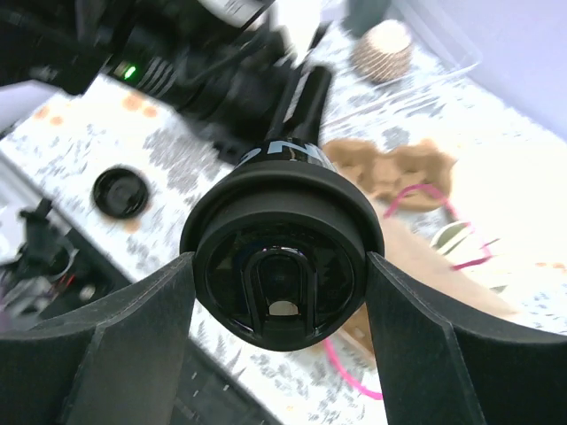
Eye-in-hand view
Prompt: What is the true 3D distance from pixel 89,200 to pixel 407,22 (centimetres)? Roughly is fine. Number only.
Response: 70

Prompt: What is the depth value of pixel 89,200 (centimetres)? Roughly is fine. Number only.
Response: 60

Prompt: Say the depth of pixel 407,22. Give it in centimetres. Roughly is fine. Number only.
Response: 69

Prompt: Let me know the depth of pixel 504,117. Give it in centimetres. Roughly is fine. Number only.
Response: 67

Prompt: What's the straight distance from pixel 504,117 over to pixel 11,191 (centimetres)? Roughly is fine. Number only.
Response: 91

